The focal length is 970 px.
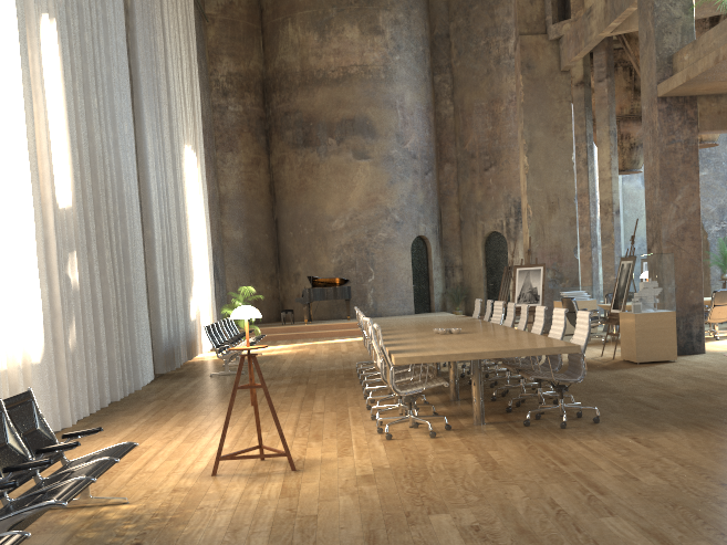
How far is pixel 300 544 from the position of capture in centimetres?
525

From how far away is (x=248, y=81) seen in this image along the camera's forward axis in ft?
94.3

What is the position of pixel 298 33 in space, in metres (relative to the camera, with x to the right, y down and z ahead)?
(-1.81, -6.67, 28.20)

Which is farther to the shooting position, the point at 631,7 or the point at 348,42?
the point at 348,42

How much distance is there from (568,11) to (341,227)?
8.72m

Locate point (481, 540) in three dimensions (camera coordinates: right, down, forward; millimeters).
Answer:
(633, 1433, 5084)

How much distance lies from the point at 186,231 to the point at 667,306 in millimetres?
39439

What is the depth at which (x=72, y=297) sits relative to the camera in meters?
10.8

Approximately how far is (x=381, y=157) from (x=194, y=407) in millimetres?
16961

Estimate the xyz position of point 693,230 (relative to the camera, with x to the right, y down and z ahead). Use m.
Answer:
(4.95, -0.63, 14.51)

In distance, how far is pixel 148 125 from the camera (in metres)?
16.5

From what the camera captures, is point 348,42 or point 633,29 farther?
point 348,42

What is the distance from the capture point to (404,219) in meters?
28.2

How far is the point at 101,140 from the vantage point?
1297 centimetres

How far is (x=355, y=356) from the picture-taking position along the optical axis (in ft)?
59.9

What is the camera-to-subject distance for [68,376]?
10.3m

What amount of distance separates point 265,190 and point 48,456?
2307 centimetres

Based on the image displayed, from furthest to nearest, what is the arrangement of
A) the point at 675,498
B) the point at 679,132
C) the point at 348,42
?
1. the point at 348,42
2. the point at 679,132
3. the point at 675,498

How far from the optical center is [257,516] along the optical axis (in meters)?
5.96

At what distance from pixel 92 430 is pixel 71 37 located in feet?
21.6

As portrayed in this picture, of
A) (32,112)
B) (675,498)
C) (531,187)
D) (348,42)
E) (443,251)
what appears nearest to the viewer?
(675,498)

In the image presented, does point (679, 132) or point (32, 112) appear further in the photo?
point (679, 132)

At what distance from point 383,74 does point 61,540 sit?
2351 cm
